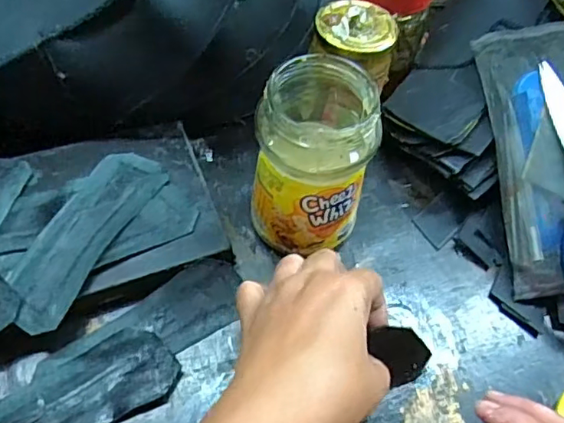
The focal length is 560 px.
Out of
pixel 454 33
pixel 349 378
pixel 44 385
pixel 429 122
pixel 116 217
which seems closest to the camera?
pixel 349 378

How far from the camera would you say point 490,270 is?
41.6 cm

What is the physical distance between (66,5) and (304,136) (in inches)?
7.51

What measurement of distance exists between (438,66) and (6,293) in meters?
0.38

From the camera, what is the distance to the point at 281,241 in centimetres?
39.3

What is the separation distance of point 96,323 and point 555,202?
33.3 cm

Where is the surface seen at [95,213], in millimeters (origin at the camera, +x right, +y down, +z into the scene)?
(-129, 1, 390)

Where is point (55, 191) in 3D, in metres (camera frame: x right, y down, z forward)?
(-0.161, -0.014, 0.402)

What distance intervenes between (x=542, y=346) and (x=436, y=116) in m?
0.19

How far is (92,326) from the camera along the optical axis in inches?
14.72

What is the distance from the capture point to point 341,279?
1.025 feet

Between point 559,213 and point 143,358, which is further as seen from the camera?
point 559,213

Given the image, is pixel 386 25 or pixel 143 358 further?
pixel 386 25

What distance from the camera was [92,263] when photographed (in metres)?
0.37

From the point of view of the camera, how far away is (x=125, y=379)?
1.148ft

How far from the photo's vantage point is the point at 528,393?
365 millimetres

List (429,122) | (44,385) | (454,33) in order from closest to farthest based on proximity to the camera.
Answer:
1. (44,385)
2. (429,122)
3. (454,33)

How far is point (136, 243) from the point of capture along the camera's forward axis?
382 mm

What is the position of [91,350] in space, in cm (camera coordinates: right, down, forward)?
(-12.2, 8.9, 36.0)

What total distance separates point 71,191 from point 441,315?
27.8 centimetres

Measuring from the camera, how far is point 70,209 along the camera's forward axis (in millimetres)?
391

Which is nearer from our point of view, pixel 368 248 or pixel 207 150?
pixel 368 248

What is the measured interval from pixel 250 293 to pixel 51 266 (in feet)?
0.44
